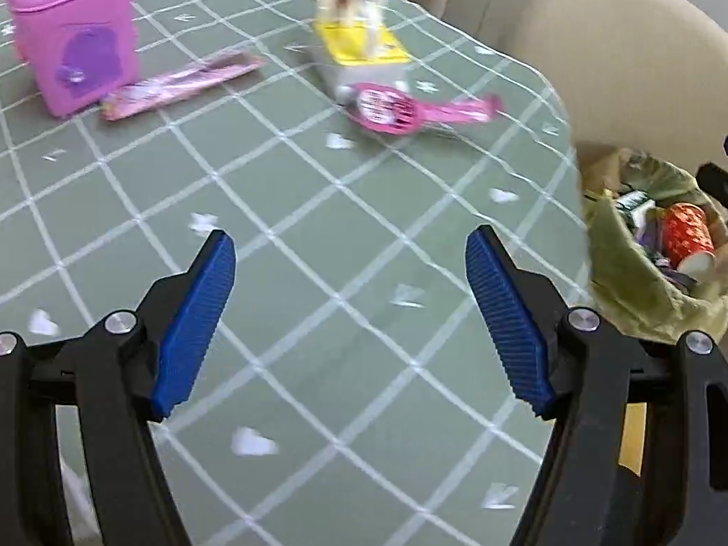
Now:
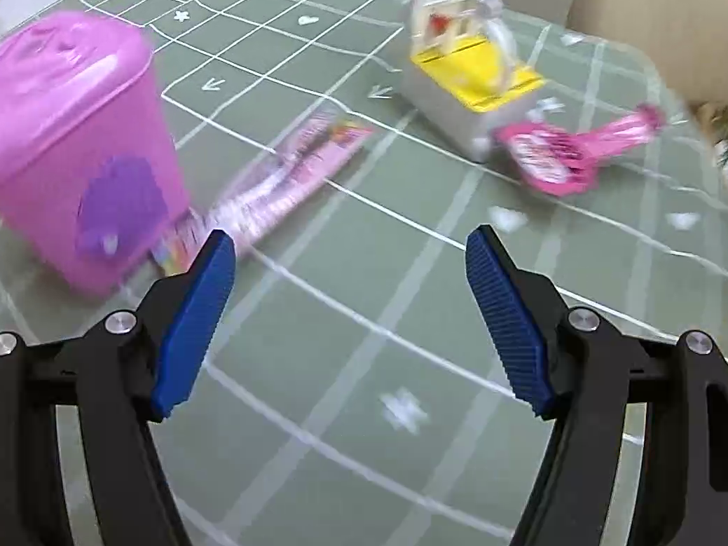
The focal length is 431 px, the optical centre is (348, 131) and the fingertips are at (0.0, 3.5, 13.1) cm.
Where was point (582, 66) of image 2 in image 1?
[479, 71]
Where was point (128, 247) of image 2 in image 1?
[87, 87]
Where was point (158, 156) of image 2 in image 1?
[123, 35]
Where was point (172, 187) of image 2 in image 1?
[127, 61]
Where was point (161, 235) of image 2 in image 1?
[110, 90]
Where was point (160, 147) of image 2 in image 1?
[127, 30]
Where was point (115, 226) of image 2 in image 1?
[84, 70]
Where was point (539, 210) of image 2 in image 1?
[371, 146]
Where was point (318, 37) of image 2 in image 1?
[274, 4]
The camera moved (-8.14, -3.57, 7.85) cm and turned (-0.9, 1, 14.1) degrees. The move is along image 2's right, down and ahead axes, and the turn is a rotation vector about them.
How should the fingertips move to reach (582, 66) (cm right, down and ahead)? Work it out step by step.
In image 1: (479, 71)
Lens distortion: too large to triangulate
Depth by eye ≈ 27.9 cm
Right of the camera ≈ 17.1 cm
Down from the camera ≈ -4.8 cm
Offset = (right, down, depth) - fingertips = (17.1, -4.8, 27.9) - (0.0, 3.5, 13.1) = (17.1, -8.3, 14.8) cm
Is that point where the fingertips would close? no
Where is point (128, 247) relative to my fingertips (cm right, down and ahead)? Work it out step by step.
In image 1: (87, 87)
Lens distortion: too large to triangulate
Depth by eye ≈ 14.6 cm
Right of the camera ≈ -8.5 cm
Down from the camera ≈ 4.4 cm
Offset = (right, down, depth) - fingertips = (-8.5, 4.4, 14.6) - (0.0, 3.5, 13.1) = (-8.5, 0.9, 1.5) cm
Is that point where the fingertips would close? no
